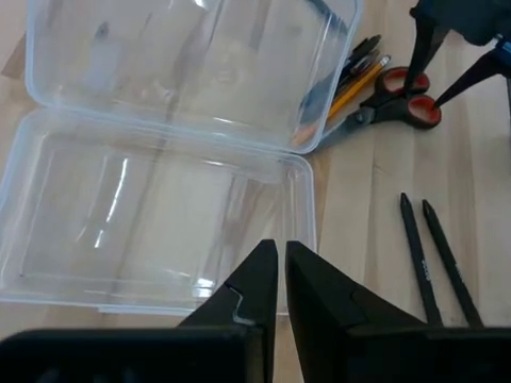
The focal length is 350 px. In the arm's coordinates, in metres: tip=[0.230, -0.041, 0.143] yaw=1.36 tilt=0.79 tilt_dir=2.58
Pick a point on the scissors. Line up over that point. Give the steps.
Scissors: at (394, 104)
Spot straight below the gripper: (195, 297)
Error right in the image ~ 0.185 m
Error up in the image ~ 0.188 m
Image right, in the arm's axes = (cos(yaw), sin(yaw)) = (cos(1.36), sin(1.36)) = (0.209, 0.978)
Image up, in the arm's axes = (-sin(yaw), cos(yaw)) = (-0.978, 0.209)
Move = error right * image right + error up * image up = 0.185 * (0.209, 0.978) + 0.188 * (-0.978, 0.209) = (-0.145, 0.220) m
New position = tip + move = (0.230, -0.041) + (-0.145, 0.220) = (0.085, 0.179) m
Distance to move = sqrt((-0.145)**2 + 0.220**2) = 0.263 m
Lined up to begin with (within 0.02 m)? 0.263 >= 0.02, so no
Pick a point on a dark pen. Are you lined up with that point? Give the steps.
Dark pen: at (463, 296)
Spot straight below the gripper: (195, 297)
Error right in the image ~ 0.240 m
Error up in the image ~ 0.006 m
Image right, in the arm's axes = (cos(yaw), sin(yaw)) = (cos(1.36), sin(1.36)) = (0.209, 0.978)
Image up, in the arm's axes = (-sin(yaw), cos(yaw)) = (-0.978, 0.209)
Move = error right * image right + error up * image up = 0.240 * (0.209, 0.978) + 0.006 * (-0.978, 0.209) = (0.044, 0.236) m
New position = tip + move = (0.230, -0.041) + (0.044, 0.236) = (0.274, 0.195) m
Distance to move = sqrt(0.044**2 + 0.236**2) = 0.240 m
Lined up (within 0.02 m)? 0.240 >= 0.02, so no
